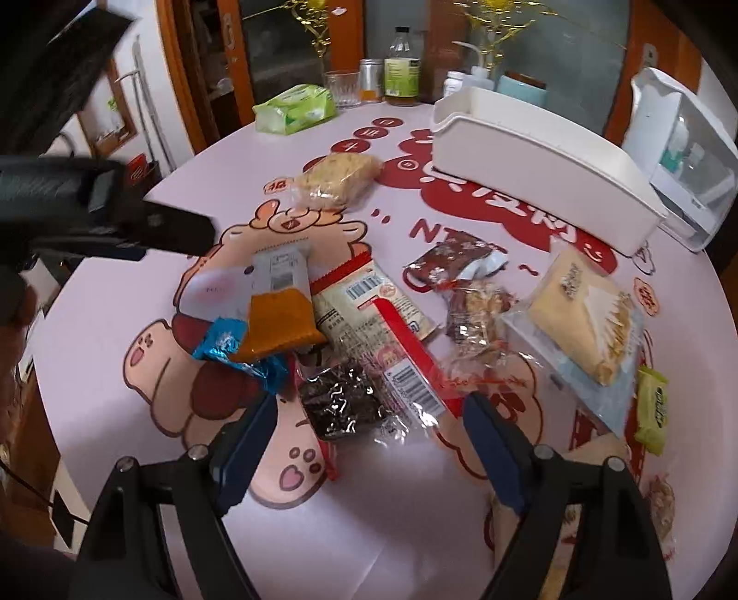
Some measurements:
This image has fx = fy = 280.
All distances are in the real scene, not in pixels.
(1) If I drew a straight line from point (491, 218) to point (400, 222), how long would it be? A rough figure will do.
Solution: 102mm
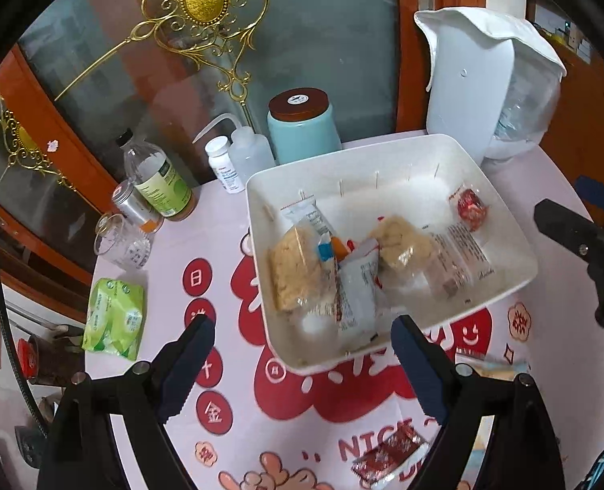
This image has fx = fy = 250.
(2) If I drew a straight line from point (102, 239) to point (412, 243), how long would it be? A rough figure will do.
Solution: 515mm
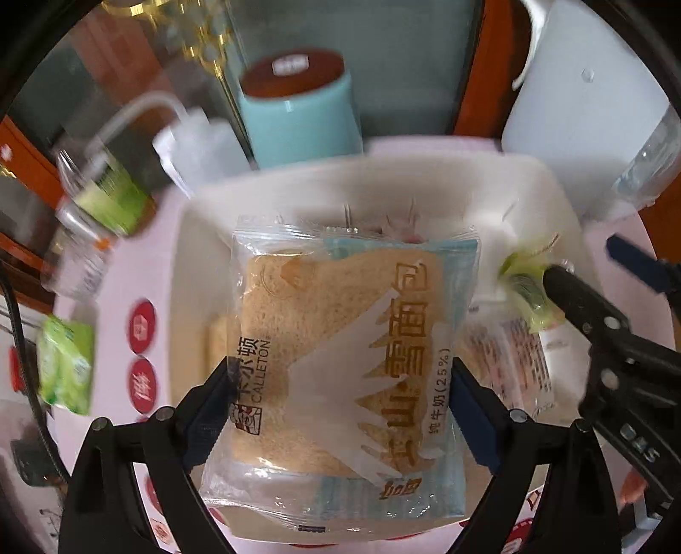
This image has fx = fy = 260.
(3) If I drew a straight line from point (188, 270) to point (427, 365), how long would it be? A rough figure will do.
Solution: 169mm
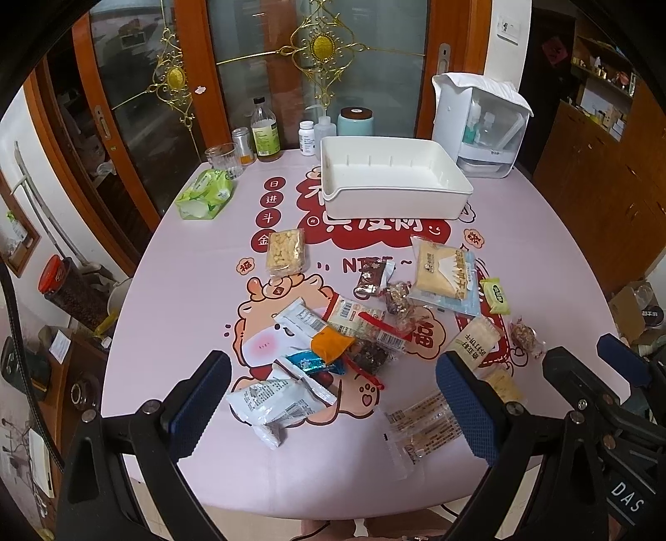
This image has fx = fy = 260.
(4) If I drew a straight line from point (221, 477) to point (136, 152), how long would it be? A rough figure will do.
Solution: 1063mm
